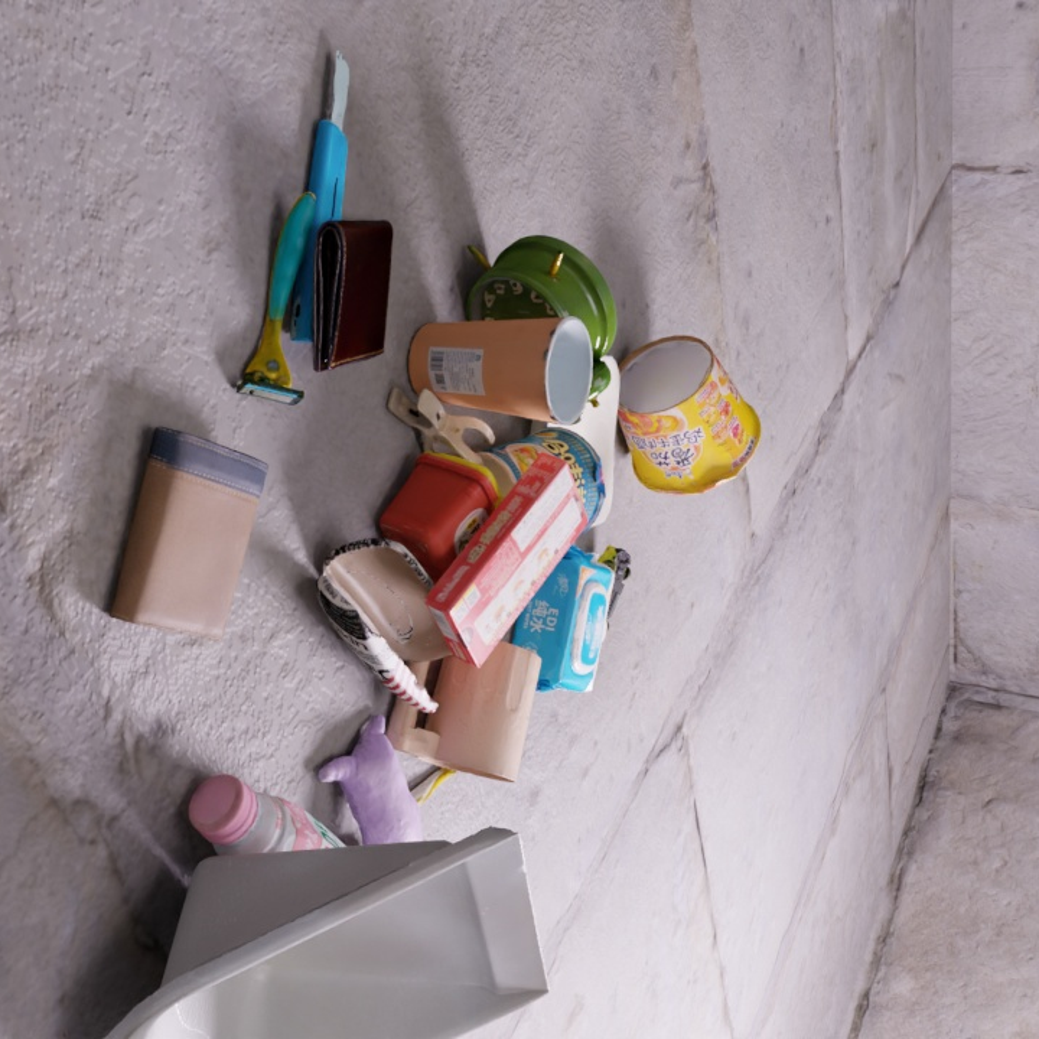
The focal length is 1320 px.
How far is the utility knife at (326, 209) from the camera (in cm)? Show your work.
Edges: (343, 57), (303, 341)
Actual size parallel to the image plane ≈ 18.8 cm
Size in pixels = √((343 - 303)² + (341 - 57)²) = 287 px
Depth = focal length × actual size / size in pixels = 1320 × 18.8 / 287 = 86.5 cm
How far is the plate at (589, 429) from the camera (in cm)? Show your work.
Edges: (603, 356), (592, 527)
Actual size parallel to the image plane ≈ 15.7 cm
Size in pixels = √((603 - 592)² + (527 - 356)²) = 171 px
Depth = focal length × actual size / size in pixels = 1320 × 15.7 / 171 = 121.2 cm
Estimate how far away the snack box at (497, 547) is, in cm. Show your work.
Edges: (572, 473), (445, 642)
Actual size parallel to the image plane ≈ 15.7 cm
Size in pixels = √((572 - 445)² + (642 - 473)²) = 211 px
Depth = focal length × actual size / size in pixels = 1320 × 15.7 / 211 = 98.2 cm
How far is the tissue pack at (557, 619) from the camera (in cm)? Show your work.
Edges: (577, 546), (540, 691)
Actual size parallel to the image plane ≈ 13.8 cm
Size in pixels = √((577 - 540)² + (691 - 546)²) = 150 px
Depth = focal length × actual size / size in pixels = 1320 × 13.8 / 150 = 121.4 cm
